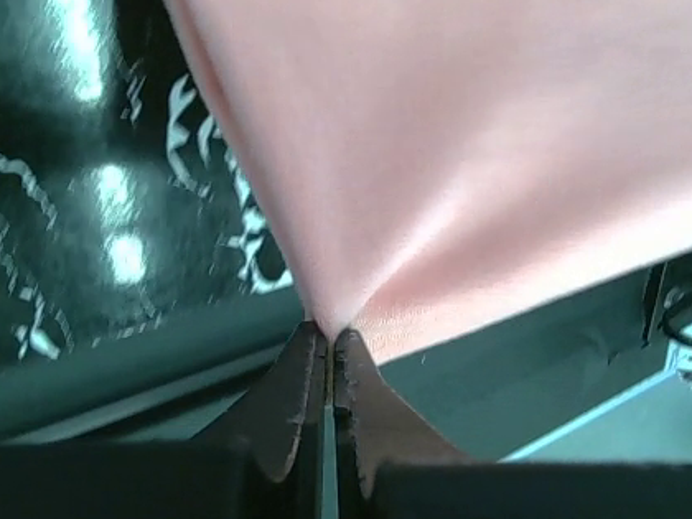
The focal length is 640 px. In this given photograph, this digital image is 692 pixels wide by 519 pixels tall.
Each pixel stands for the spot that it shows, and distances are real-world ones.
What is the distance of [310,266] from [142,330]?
11.6 centimetres

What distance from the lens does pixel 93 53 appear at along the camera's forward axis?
7.37 inches

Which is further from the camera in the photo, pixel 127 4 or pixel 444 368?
pixel 444 368

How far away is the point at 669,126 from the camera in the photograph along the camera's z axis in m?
0.204

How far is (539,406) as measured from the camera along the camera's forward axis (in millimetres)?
387

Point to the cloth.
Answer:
[468,89]

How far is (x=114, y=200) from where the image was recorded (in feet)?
0.680

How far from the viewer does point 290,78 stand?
0.549ft

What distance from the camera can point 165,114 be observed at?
20.5cm

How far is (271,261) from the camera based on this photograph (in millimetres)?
249

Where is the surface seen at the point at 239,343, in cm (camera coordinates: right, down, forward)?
(-4.3, 3.4, 25.8)

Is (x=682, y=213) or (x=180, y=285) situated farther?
(x=180, y=285)

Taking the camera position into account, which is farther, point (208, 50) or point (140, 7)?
point (140, 7)

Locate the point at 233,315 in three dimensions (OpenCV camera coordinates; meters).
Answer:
(-0.044, 0.022, 0.251)

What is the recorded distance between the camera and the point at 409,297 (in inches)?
5.88

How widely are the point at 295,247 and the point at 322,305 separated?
0.016 metres

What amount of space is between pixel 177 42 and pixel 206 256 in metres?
0.075

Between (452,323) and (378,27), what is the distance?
90mm
